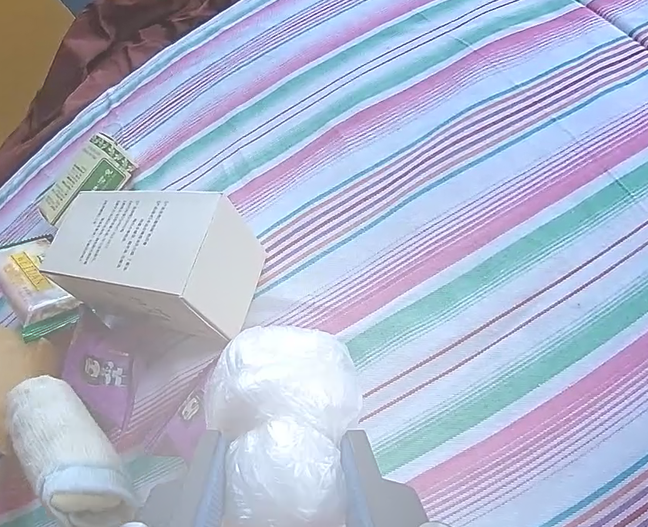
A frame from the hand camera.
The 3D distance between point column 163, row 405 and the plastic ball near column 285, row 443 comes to 5.0 inches.
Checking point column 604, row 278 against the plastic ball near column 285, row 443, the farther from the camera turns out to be point column 604, row 278.
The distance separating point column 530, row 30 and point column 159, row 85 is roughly 11.1 inches.
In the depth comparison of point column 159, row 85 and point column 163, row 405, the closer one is point column 163, row 405.
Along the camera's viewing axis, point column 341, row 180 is 9.4 inches out.
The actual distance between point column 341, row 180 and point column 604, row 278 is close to 5.3 inches.
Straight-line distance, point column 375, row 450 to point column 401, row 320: 2.1 inches.
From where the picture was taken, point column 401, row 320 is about 7.5 inches away.
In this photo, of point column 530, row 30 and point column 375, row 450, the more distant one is point column 530, row 30.
